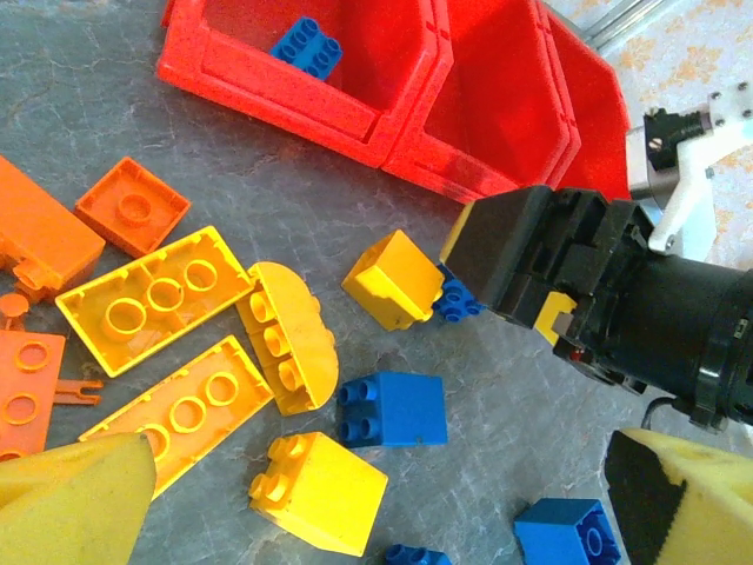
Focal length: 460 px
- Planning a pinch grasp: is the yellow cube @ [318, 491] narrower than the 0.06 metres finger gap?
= yes
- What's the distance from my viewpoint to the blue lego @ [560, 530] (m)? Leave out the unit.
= 0.241
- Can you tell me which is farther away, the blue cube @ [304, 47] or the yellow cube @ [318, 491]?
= blue cube
